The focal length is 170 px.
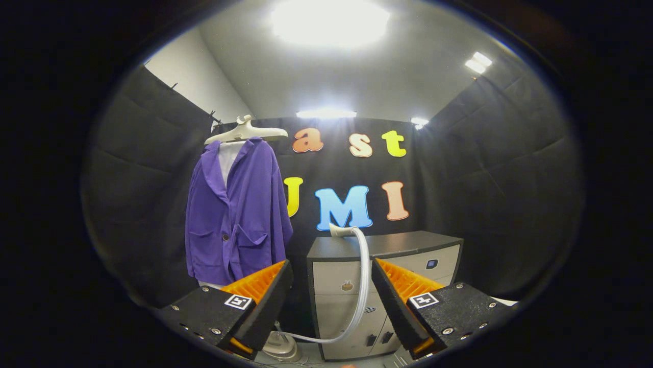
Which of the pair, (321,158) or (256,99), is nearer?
(321,158)

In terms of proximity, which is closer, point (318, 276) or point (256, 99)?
point (318, 276)

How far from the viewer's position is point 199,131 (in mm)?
1003

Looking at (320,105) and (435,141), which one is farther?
(320,105)

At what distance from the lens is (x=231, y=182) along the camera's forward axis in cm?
49.0

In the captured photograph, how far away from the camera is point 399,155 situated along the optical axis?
1.130m

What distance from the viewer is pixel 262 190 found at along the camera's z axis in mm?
491

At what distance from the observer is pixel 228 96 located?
76.53 inches

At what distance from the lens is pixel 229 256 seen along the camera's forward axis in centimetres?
38.6

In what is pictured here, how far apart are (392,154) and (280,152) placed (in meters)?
0.821

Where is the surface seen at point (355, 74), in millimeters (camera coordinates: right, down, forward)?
(365, -2047, 1969)

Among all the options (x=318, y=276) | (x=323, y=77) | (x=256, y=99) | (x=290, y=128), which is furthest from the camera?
(x=256, y=99)

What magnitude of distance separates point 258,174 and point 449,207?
3.258 feet

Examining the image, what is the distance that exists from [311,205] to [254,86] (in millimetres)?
2735

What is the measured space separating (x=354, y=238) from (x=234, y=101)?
312.3cm

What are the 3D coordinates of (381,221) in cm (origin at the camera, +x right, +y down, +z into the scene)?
(31.5, 22.1, 101.3)

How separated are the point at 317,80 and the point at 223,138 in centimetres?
241.5

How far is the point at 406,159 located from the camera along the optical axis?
111.6 cm

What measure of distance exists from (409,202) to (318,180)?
0.634 metres

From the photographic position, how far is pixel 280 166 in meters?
1.126

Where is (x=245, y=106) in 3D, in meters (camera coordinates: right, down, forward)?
(-1.750, -1.969, 2.659)

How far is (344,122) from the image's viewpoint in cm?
126.7

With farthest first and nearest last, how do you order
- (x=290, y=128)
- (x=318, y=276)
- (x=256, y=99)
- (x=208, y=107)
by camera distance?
1. (x=256, y=99)
2. (x=208, y=107)
3. (x=290, y=128)
4. (x=318, y=276)
